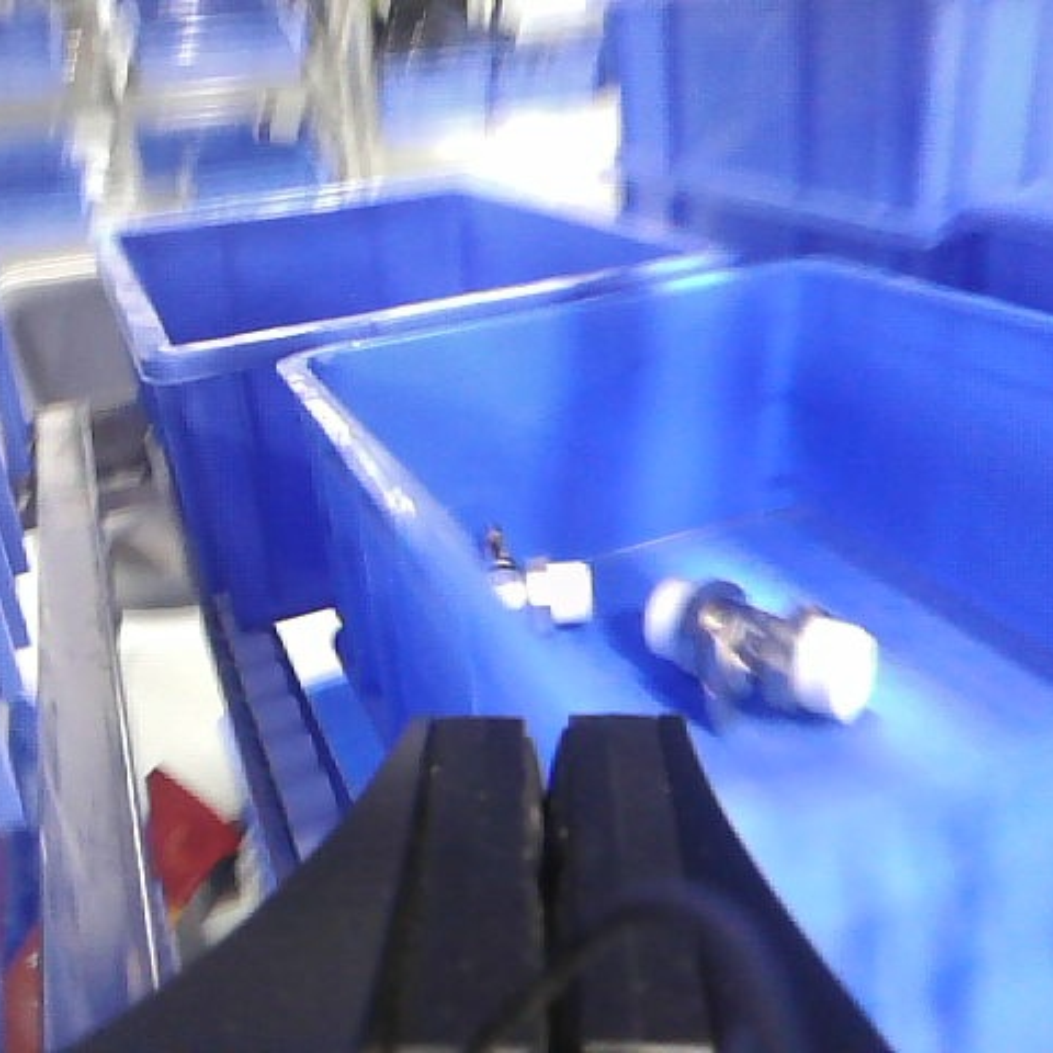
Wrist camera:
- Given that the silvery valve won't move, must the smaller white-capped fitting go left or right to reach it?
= right
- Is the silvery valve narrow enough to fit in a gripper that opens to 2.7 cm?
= nope
